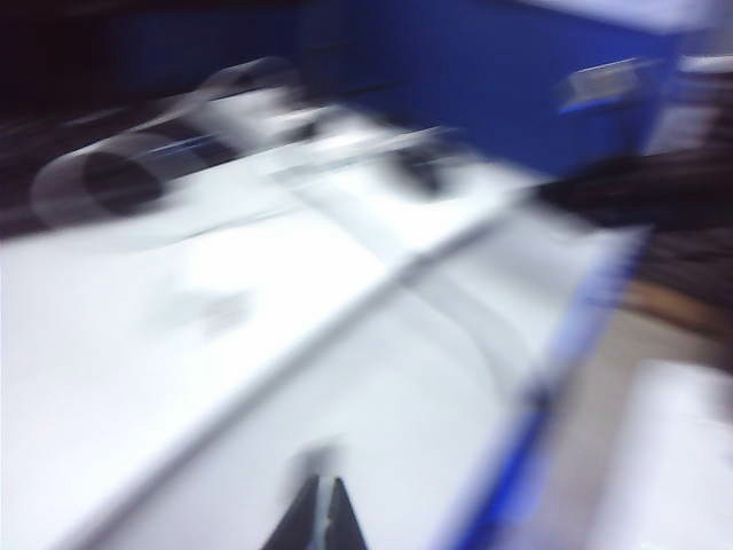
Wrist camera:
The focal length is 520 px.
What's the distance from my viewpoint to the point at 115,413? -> 27.4 cm
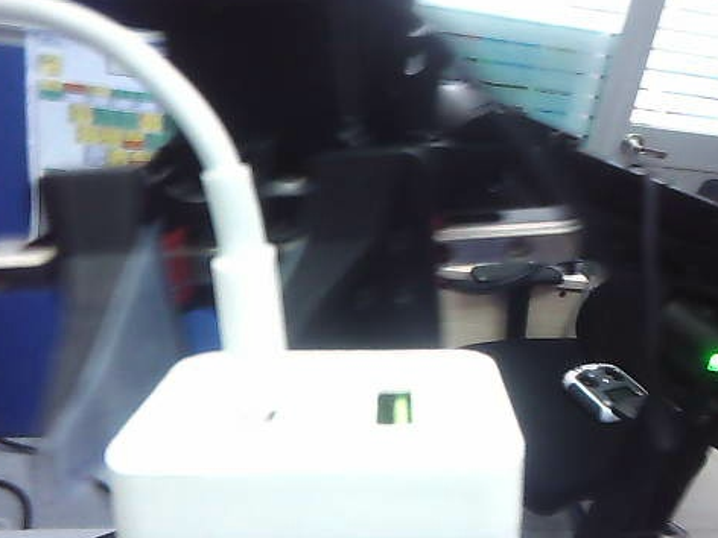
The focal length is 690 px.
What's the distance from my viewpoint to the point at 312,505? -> 7.1 cm
